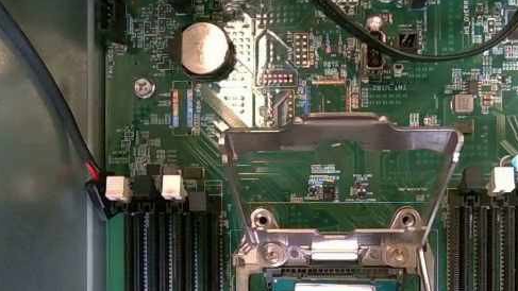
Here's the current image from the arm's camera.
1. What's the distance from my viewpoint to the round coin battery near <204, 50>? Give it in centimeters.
16.0 cm
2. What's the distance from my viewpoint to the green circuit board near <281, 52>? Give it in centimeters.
16.4 cm
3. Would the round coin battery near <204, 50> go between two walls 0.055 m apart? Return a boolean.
true
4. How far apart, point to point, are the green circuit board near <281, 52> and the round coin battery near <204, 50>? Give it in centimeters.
2.9 cm
